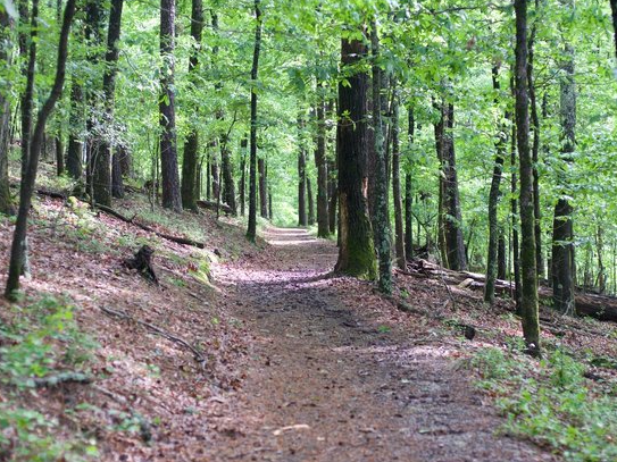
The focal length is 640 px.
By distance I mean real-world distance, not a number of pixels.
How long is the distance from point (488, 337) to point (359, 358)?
3.22 metres

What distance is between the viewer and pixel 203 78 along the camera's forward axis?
21.2 m

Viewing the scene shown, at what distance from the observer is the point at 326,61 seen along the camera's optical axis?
1615cm

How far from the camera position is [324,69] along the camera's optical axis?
41.3ft

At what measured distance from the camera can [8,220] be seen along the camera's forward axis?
11.2 m

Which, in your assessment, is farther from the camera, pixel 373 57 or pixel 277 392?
pixel 373 57

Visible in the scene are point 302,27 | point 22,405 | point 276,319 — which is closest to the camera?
point 22,405

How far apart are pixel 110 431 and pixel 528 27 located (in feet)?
36.2

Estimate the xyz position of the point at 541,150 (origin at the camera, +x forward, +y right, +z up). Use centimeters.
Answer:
(1563, 567, 196)

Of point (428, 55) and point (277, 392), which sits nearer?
point (277, 392)

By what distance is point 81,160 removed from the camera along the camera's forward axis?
64.9 ft

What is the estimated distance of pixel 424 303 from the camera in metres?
14.3

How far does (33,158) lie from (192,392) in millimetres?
3314

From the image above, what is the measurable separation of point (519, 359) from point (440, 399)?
294 centimetres

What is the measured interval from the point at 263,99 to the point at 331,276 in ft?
33.6

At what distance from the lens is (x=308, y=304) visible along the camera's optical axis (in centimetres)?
1333

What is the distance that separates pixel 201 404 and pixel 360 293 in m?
6.97

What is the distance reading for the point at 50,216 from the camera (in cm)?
1331

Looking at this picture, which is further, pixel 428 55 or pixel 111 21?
pixel 111 21

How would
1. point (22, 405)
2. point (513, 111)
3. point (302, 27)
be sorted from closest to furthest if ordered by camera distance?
point (22, 405)
point (302, 27)
point (513, 111)

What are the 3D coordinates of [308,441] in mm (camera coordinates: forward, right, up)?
(6618, -1, -2200)

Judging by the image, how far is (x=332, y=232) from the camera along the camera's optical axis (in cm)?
3212

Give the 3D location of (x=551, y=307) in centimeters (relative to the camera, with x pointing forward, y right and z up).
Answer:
(1779, 677, -213)
